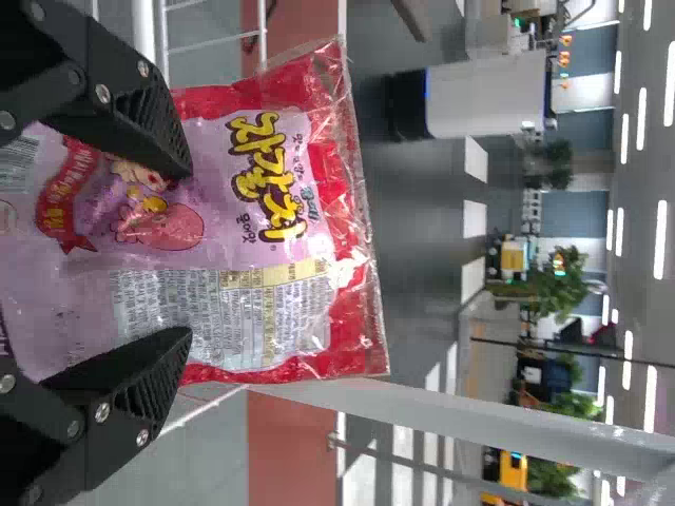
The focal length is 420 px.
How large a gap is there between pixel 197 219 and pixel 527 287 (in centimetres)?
732.0

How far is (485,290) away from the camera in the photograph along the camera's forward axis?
674.2 cm

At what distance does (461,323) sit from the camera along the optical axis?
5.279 meters

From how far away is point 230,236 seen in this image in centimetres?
15.2

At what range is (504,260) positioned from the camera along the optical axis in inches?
274.33

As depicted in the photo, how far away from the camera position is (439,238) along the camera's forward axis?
4.378 meters

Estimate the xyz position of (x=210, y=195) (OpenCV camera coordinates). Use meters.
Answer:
(-0.048, -0.020, 0.153)

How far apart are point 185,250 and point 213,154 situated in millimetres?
41

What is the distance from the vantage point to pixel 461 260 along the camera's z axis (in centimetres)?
521.5

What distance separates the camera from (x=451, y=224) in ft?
15.583

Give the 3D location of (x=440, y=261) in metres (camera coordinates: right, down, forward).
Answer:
(1.049, 0.122, 4.456)

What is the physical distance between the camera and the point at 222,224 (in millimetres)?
152
